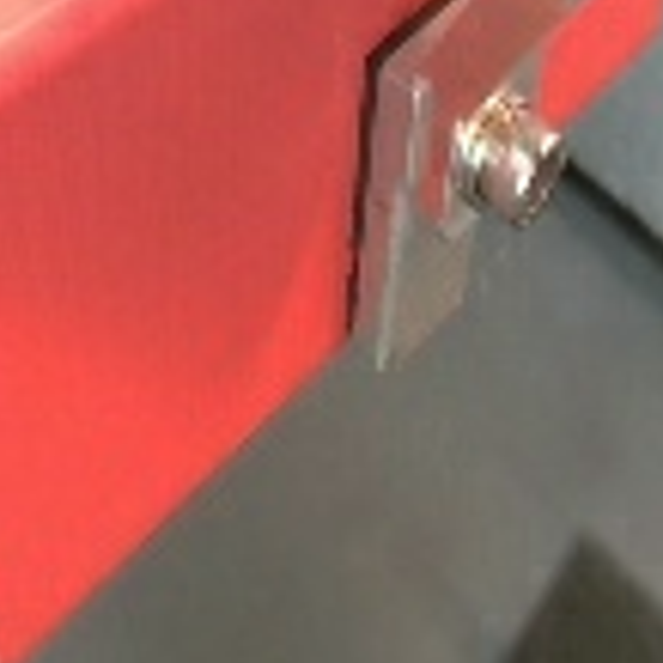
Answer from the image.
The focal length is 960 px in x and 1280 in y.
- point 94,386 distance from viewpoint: 4 in
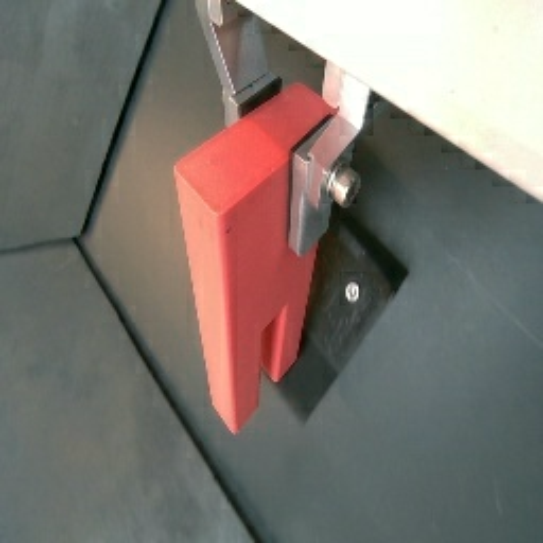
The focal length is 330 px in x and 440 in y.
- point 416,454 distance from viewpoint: 9 in
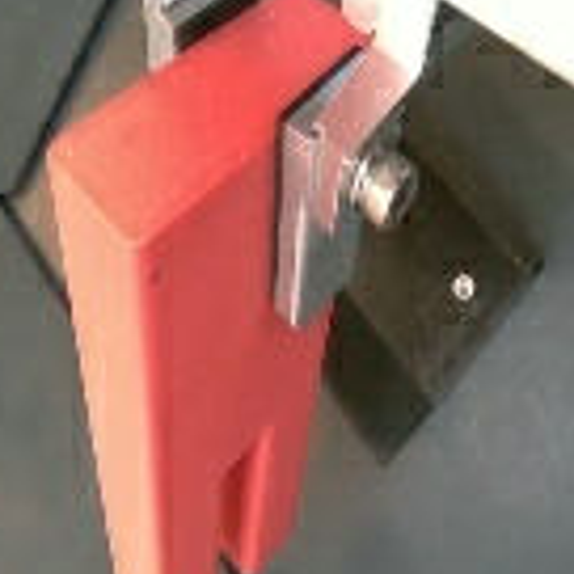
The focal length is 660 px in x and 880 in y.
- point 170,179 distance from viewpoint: 4 in
